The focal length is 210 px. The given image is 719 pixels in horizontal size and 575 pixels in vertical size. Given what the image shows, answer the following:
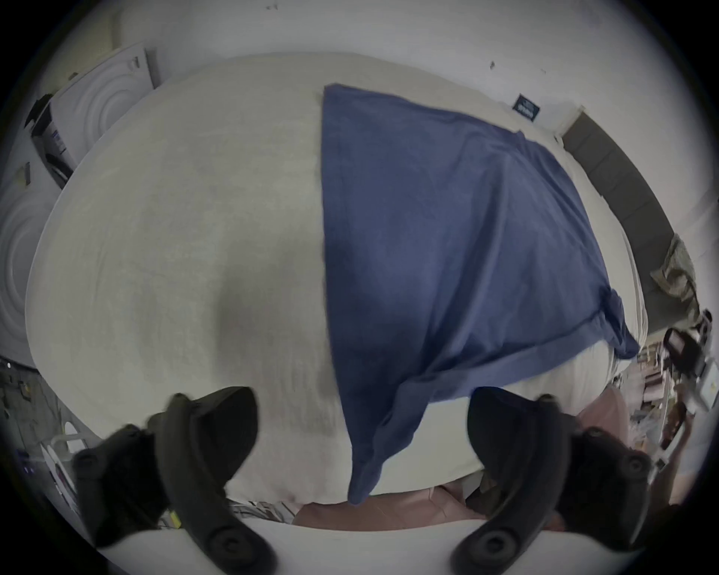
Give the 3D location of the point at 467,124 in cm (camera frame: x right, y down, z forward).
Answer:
(21.4, -32.7, 30.7)

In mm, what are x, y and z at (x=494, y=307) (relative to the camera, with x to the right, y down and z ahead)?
(125, 18, 173)

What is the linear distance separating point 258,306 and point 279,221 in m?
0.071

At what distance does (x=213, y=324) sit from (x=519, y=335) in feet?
0.867

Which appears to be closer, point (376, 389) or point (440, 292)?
point (376, 389)

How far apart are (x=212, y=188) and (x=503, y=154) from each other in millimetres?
465

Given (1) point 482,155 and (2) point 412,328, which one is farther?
(1) point 482,155

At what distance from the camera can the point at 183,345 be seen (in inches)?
4.51

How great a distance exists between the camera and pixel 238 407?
7.2 cm

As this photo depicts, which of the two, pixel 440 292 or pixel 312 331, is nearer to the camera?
pixel 312 331

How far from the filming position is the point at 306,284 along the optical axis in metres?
0.147

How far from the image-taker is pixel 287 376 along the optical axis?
0.125m

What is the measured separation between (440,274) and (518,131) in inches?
25.90

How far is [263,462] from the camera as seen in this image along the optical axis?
0.101 meters

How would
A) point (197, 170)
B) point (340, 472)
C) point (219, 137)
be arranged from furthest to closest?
point (219, 137) → point (197, 170) → point (340, 472)

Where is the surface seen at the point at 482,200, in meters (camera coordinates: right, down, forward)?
(0.148, -0.106, 0.219)

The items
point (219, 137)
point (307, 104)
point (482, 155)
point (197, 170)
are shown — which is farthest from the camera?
point (482, 155)

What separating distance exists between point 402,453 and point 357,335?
0.316 feet

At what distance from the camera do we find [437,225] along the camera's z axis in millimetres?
188

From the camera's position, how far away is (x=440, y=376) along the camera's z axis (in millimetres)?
135

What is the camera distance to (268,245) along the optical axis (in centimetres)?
15.2

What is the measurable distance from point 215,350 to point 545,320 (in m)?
0.313

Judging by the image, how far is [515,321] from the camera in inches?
6.87
